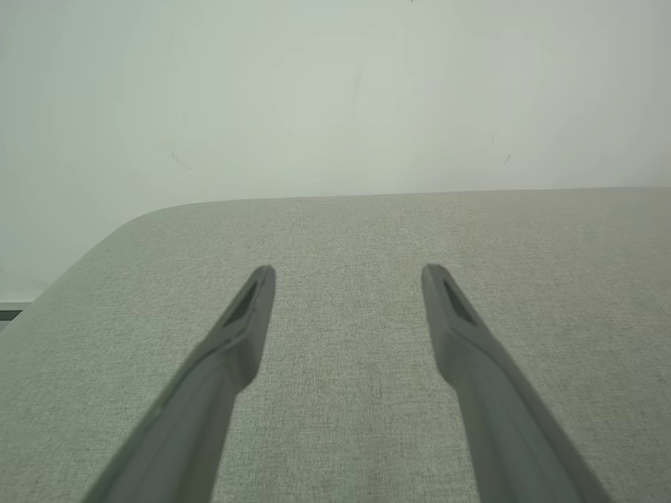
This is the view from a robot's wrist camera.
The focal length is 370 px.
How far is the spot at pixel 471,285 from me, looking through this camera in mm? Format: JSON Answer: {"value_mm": 300}
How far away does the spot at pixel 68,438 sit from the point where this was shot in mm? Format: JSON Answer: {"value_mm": 213}
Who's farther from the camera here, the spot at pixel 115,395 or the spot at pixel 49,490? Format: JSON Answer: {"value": "spot at pixel 115,395"}
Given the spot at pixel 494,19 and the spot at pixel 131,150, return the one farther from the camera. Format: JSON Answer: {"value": "spot at pixel 131,150"}
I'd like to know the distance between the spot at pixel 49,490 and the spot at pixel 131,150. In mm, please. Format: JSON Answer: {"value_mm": 595}
